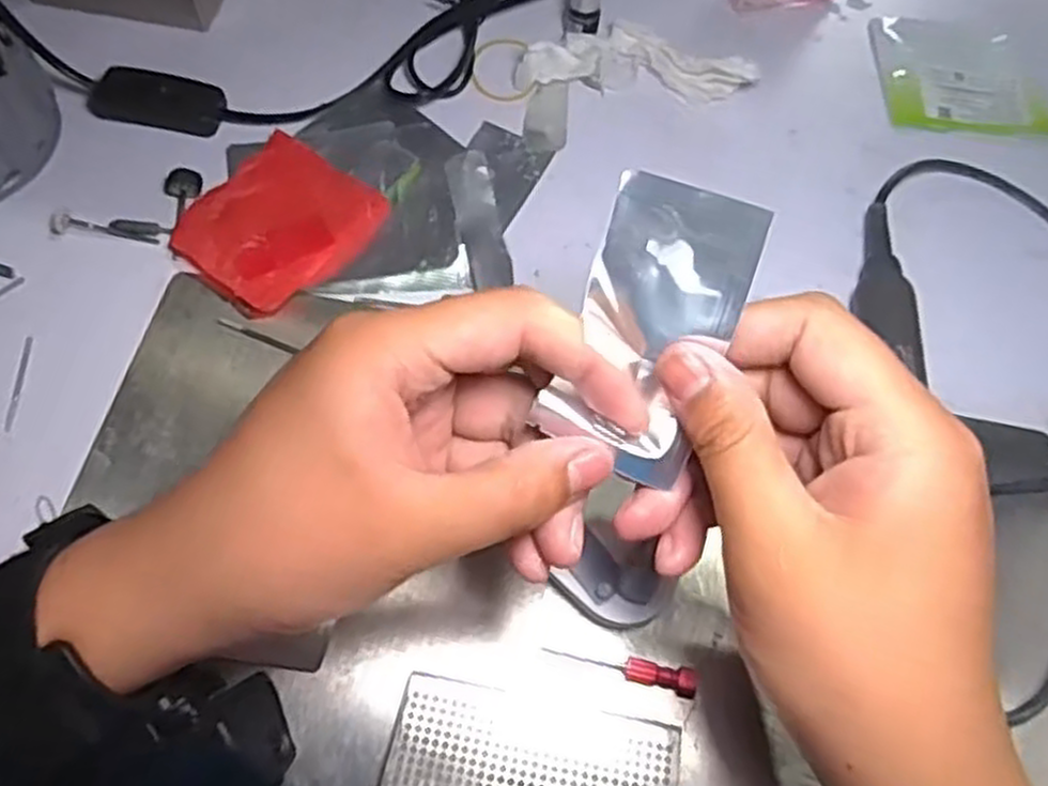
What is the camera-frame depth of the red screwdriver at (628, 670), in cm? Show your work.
Opposite edges: (542, 649), (695, 698)
Physical size parallel to the image plane ≈ 5.9 cm
Apparent size = √((695 − 542)² + (698 − 649)²) = 161 px
Focal length ≈ 840 px
Depth = focal length × physical size / apparent size = 840 × 5.9 / 161 = 30.8 cm
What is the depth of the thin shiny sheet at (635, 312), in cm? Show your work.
Opposite edges: (722, 194), (618, 479)
Physical size parallel to the image plane ≈ 8.7 cm
Apparent size = √((722 − 618)² + (479 − 194)²) = 303 px
Depth = focal length × physical size / apparent size = 840 × 8.7 / 303 = 24.1 cm
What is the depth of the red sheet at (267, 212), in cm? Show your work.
Opposite edges: (217, 291), (338, 169)
Physical size parallel to the image plane ≈ 8.1 cm
Apparent size = √((338 − 217)² + (291 − 169)²) = 172 px
Depth = focal length × physical size / apparent size = 840 × 8.1 / 172 = 39.6 cm
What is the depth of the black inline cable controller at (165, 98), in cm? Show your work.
Opposite edges: (91, 87), (226, 113)
Physical size parallel to the image plane ≈ 6.9 cm
Apparent size = √((226 − 91)² + (113 − 87)²) = 137 px
Depth = focal length × physical size / apparent size = 840 × 6.9 / 137 = 42.3 cm
